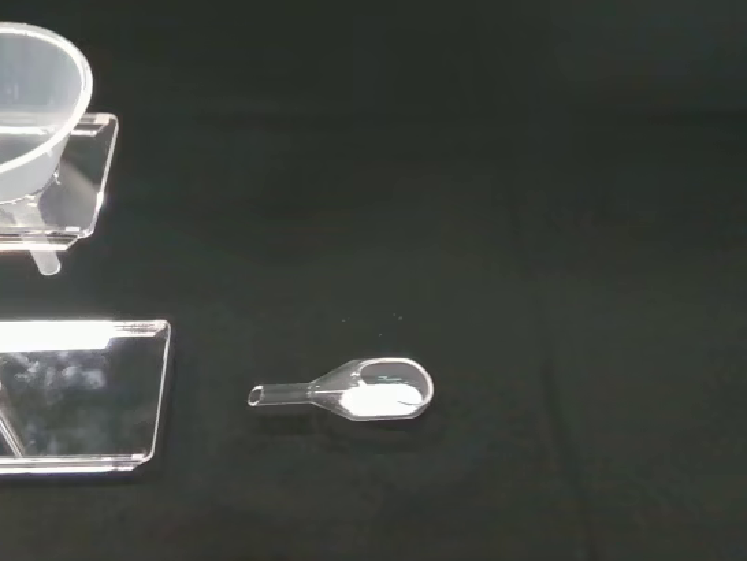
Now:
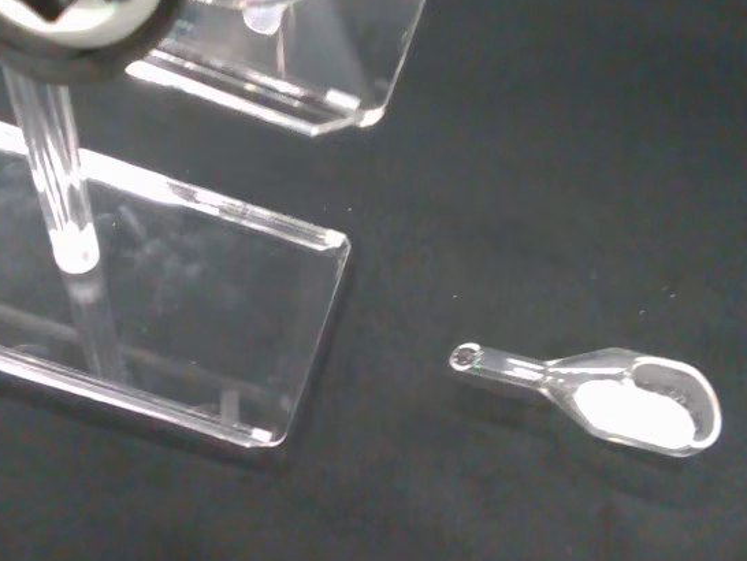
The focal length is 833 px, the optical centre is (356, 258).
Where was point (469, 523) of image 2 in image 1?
[279, 502]
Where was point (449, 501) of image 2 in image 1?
[263, 493]
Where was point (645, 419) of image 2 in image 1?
[383, 402]
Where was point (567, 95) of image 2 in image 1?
[308, 207]
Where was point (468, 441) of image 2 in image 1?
[271, 451]
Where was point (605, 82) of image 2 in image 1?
[334, 191]
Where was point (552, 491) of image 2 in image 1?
[332, 467]
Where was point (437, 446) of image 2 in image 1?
[249, 461]
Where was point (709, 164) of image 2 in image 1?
[413, 226]
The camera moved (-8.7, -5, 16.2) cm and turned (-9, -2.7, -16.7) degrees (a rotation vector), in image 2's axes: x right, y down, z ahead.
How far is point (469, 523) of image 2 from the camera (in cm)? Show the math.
Match in image 1: (279, 502)
Lens distortion: small
Without the rotation = (279, 502) rotated by (9, 2.7, 16.7) degrees = (274, 341)
Shift in x = 274 − 469 = -195 px
Pixels from centre = 274 − 356 = -82 px
Depth = (focal length × move right − pixels from centre × move ahead) ÷ shift = (833 × (-8.7) − (-82) × 16.2) ÷ (-195) = (-7247.1 − (-1328.4)) ÷ (-195) = -5918.7 ÷ (-195) = 30.4 cm
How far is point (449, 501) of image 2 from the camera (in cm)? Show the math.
Match in image 1: (263, 493)
Lens distortion: small
Without the rotation = (263, 493) rotated by (9, 2.7, 16.7) degrees = (261, 328)
Shift in x = 261 − 449 = -188 px
Pixels from centre = 261 − 356 = -95 px
Depth = (focal length × move right − pixels from centre × move ahead) ÷ shift = (833 × (-8.7) − (-95) × 16.2) ÷ (-188) = (-7247.1 − (-1539)) ÷ (-188) = -5708.1 ÷ (-188) = 30.4 cm
